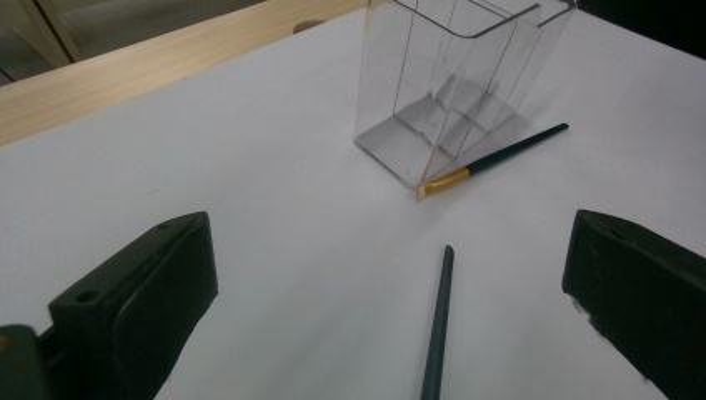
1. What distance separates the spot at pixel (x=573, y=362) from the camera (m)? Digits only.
0.171
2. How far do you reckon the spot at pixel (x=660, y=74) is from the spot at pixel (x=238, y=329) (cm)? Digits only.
41.5
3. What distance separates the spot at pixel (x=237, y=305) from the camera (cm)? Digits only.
17.4
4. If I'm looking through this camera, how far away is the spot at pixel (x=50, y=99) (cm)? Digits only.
27.4
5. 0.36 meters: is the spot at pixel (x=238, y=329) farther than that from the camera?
no
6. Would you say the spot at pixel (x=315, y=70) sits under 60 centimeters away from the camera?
yes
